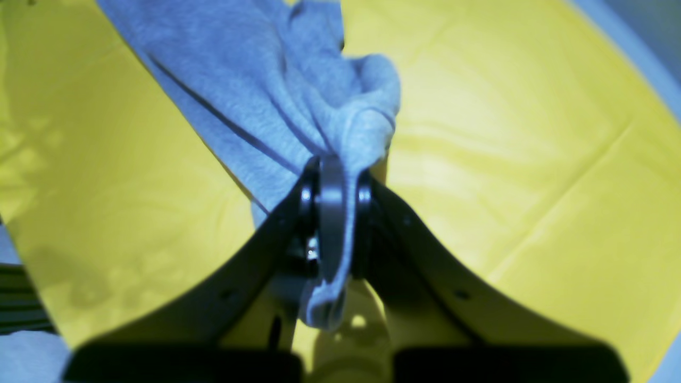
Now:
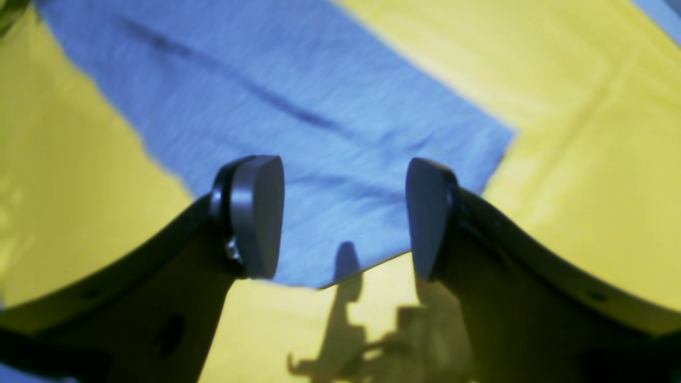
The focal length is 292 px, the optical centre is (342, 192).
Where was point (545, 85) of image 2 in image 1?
[559, 133]
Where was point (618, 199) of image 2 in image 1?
[601, 239]
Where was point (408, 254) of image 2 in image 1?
hidden
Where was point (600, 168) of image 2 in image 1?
[591, 212]
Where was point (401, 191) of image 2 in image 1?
hidden
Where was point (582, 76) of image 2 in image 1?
[589, 133]
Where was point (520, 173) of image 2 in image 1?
[527, 203]
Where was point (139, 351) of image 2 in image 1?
on the gripper
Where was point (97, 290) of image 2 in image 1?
on the gripper
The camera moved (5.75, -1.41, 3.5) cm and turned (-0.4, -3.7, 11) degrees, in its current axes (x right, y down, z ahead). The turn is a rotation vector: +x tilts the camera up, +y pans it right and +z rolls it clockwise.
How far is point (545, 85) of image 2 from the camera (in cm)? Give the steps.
Same point in image 1: (559, 133)
Lens distortion: small
With the camera's turn undone = (559, 133) rotated by (0.4, 3.7, -11) degrees = (574, 83)
Shift in x = 574 − 545 = 29 px
Pixels from centre = 574 − 342 = 232 px
Depth = (focal length × move right − pixels from centre × move ahead) / shift = (292 × 5.75 − 232 × 3.5) / 29 = (1679 − 812) / 29 = 867 / 29 = 29.9 cm
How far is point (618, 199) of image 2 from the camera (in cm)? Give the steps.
Same point in image 1: (601, 239)
Lens distortion: small
With the camera's turn undone = (601, 239) rotated by (0.4, 3.7, -11) degrees = (641, 185)
Shift in x = 641 − 618 = 23 px
Pixels from centre = 641 − 342 = 299 px
Depth = (focal length × move right − pixels from centre × move ahead) / shift = (292 × 5.75 − 299 × 3.5) / 23 = (1679 − 1046.5) / 23 = 632.5 / 23 = 27.5 cm
